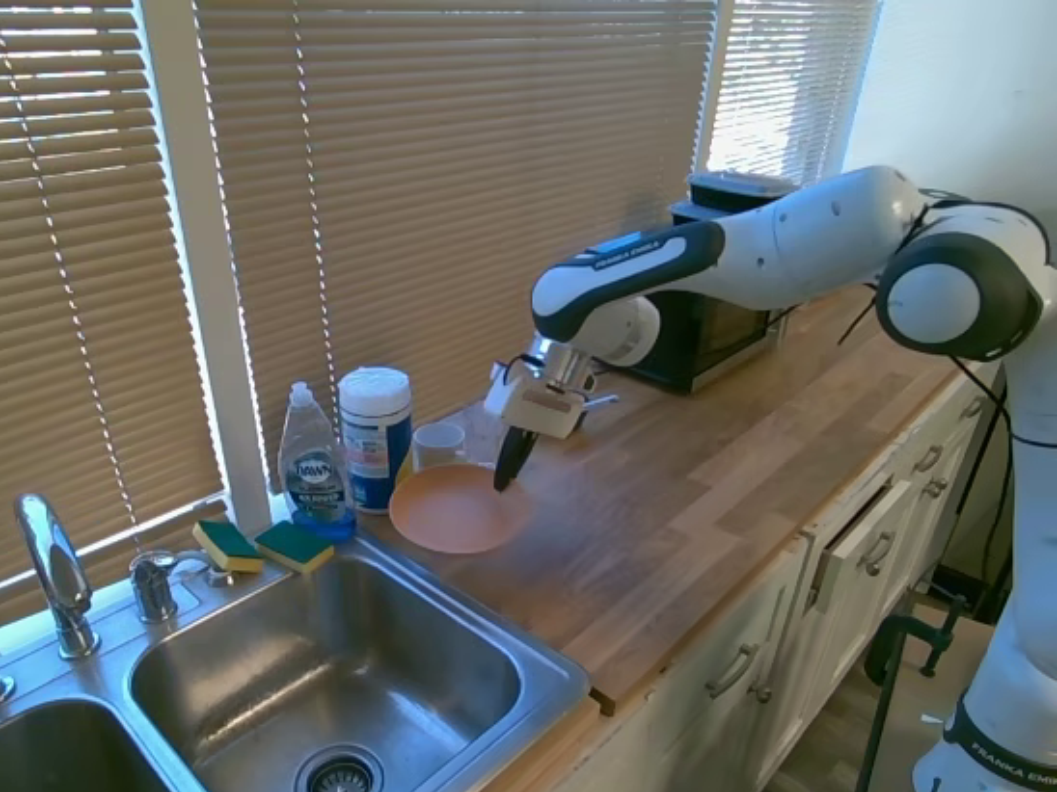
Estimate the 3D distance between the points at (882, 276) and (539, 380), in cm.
42.4
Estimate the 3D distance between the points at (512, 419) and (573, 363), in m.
0.114
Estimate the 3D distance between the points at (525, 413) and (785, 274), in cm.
38.2
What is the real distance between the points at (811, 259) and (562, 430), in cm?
45.8
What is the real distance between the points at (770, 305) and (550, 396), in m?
0.337
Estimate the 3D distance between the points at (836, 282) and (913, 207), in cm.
9.1
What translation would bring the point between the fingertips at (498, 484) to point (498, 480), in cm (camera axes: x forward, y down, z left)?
-0.9, -0.6, 0.1
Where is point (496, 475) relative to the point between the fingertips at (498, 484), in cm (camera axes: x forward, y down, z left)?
-0.7, -1.4, 0.3
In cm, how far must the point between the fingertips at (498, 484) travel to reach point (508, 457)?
4.7
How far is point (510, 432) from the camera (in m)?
1.090
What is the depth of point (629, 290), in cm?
85.5
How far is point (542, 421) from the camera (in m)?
1.095
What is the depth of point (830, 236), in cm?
73.3
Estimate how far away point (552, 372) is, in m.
1.044
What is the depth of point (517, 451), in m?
1.096
